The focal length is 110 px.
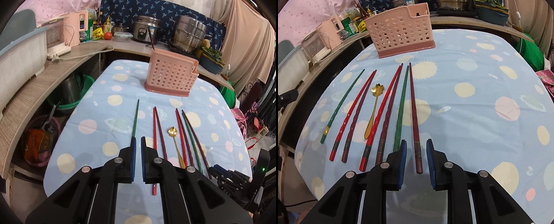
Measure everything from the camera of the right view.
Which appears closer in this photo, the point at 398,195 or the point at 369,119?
the point at 398,195

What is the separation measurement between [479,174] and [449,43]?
0.355 meters

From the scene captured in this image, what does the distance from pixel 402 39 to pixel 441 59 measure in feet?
0.443

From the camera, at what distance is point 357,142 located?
0.542ft

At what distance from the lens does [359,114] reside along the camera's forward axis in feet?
0.667

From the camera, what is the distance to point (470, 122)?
0.474ft

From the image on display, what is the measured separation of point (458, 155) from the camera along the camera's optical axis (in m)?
0.124

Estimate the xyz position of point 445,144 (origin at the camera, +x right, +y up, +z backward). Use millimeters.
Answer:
(37, -41, -136)

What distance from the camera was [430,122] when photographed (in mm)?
160

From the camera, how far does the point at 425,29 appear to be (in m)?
0.262

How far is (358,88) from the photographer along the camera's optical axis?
25.9cm

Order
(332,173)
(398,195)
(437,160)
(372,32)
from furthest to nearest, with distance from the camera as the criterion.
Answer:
(372,32)
(332,173)
(398,195)
(437,160)

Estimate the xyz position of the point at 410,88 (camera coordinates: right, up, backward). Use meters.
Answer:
(-0.010, 0.043, -0.210)

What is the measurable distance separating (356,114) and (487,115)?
0.741ft

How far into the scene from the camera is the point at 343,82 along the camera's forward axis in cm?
30.9

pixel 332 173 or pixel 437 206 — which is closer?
pixel 437 206

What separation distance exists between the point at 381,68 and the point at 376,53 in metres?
0.146

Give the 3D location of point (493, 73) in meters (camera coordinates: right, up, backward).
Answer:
(0.160, 0.081, -0.189)

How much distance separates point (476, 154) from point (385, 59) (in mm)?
336

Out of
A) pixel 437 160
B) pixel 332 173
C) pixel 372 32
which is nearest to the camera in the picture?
pixel 437 160

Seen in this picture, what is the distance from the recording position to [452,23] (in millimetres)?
446

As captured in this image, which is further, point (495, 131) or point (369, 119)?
point (369, 119)

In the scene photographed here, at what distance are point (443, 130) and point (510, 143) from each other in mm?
98
